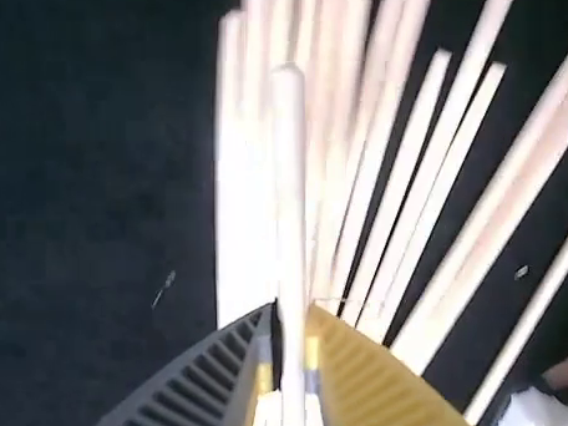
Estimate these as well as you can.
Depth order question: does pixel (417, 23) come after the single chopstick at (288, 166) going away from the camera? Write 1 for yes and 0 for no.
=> 1
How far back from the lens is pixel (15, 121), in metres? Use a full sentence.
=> The range from the camera to pixel (15, 121) is 0.14 m.
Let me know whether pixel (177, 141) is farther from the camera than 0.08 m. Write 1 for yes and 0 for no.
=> 1
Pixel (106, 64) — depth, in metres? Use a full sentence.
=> Relative to the camera, pixel (106, 64) sits at a depth of 0.13 m.
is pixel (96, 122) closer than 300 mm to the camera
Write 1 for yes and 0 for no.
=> 1
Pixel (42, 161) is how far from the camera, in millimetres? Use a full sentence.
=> Relative to the camera, pixel (42, 161) sits at a depth of 141 mm.
